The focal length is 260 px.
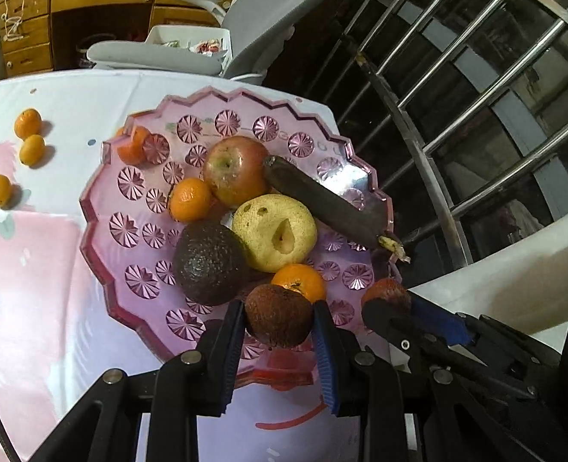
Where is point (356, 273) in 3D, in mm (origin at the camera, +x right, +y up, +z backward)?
(69, -40, -241)

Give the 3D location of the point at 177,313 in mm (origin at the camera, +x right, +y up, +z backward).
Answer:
(-73, -56, -165)

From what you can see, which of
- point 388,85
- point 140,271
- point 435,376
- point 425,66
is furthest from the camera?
point 388,85

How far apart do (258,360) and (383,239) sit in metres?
0.141

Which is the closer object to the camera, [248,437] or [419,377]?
[419,377]

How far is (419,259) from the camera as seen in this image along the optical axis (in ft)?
1.285

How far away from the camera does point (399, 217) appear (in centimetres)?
44.0

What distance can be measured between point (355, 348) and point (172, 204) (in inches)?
7.24

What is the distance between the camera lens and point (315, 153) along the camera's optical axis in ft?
0.945

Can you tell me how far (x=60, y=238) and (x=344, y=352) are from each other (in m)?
0.252

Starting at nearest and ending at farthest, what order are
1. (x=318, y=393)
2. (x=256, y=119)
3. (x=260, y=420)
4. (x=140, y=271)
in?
(x=140, y=271), (x=260, y=420), (x=318, y=393), (x=256, y=119)

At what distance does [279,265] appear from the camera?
212 millimetres

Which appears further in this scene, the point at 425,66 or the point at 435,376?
the point at 425,66

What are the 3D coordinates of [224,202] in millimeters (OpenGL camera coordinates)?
(-52, 26, -228)

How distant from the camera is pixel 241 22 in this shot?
1.703ft

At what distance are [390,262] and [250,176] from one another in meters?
0.148

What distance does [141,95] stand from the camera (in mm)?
288

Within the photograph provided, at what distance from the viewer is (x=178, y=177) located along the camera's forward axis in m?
0.236

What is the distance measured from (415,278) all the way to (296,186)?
0.961 feet

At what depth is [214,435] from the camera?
6.55 inches

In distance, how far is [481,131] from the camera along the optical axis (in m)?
0.297

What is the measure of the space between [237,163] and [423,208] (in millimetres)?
317

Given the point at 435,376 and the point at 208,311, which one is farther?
the point at 208,311
